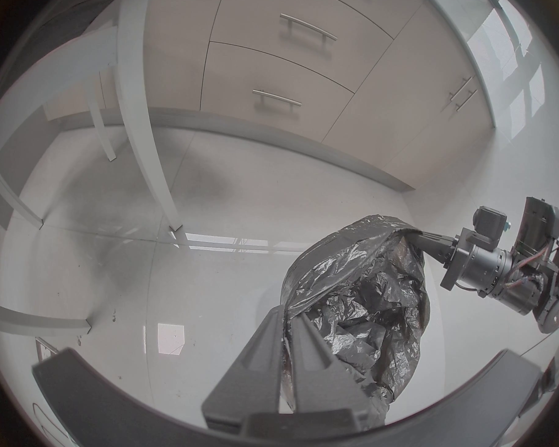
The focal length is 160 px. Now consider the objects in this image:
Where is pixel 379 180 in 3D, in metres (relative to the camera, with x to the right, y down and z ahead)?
(0.604, -0.267, 0.847)

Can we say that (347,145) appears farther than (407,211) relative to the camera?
No

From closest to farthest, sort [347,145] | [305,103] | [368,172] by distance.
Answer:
[305,103]
[347,145]
[368,172]

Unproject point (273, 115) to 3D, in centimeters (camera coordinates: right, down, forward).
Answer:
(-2.2, -36.2, 47.2)

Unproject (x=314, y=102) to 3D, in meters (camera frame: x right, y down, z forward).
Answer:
(0.109, -0.390, 0.432)

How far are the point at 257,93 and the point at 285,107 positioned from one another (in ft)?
0.344

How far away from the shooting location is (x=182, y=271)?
313 mm

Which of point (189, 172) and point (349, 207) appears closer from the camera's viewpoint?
point (189, 172)

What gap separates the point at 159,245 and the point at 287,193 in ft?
1.333

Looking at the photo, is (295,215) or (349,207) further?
(349,207)

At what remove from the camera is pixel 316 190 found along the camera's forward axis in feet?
1.966

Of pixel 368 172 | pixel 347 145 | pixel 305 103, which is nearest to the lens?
pixel 305 103

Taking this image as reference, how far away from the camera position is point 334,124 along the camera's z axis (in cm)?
50.4

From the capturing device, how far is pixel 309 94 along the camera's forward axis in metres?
0.407

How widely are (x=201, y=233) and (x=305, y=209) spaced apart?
1.081ft

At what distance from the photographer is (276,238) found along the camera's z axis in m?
0.438

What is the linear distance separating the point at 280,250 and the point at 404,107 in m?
0.671

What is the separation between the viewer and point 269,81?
371 millimetres

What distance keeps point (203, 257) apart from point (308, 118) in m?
0.537

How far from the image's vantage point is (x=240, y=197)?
1.517ft

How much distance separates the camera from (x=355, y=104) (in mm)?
428

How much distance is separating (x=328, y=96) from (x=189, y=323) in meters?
0.712

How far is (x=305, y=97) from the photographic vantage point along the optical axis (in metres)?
0.418
